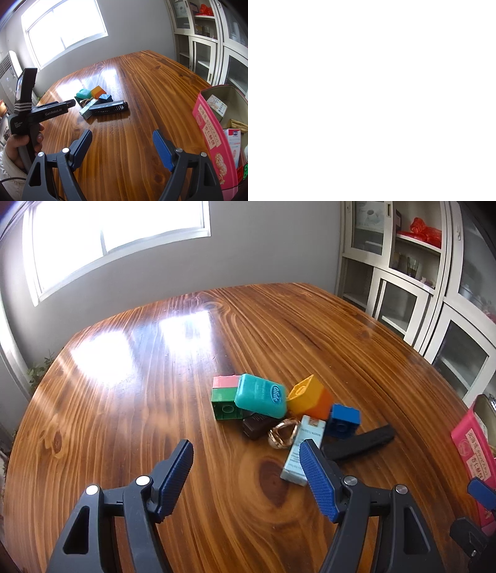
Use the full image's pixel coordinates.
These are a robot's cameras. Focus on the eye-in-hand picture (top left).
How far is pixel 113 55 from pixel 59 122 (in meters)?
1.188

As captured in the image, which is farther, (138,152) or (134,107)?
(134,107)

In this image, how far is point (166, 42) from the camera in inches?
42.70

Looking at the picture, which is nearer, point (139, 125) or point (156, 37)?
point (139, 125)

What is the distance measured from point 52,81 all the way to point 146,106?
66.97 inches

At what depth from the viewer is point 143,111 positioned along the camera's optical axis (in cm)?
22.8

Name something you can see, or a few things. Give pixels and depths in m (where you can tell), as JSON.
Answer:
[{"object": "long black comb-like bar", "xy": [108, 107], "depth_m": 0.234}, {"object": "white-and-blue carton", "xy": [235, 143]}, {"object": "pink cardboard box", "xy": [212, 136]}, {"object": "small printed packet", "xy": [217, 105]}]

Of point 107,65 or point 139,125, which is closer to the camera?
point 139,125

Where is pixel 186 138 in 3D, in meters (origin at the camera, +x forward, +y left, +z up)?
(0.146, -0.124, -0.063)

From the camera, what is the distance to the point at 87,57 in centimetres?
116.1

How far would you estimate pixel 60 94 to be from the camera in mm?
480

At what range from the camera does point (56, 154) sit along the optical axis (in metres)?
0.064

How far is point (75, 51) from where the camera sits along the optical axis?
42.38 inches

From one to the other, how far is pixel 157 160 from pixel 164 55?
4.978 feet

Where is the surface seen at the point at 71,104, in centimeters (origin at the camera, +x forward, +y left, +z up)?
(21.0, 12.1, 0.3)

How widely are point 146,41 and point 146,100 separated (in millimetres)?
1245

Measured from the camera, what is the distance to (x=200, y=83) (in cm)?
24.4

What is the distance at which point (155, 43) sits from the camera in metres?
1.096
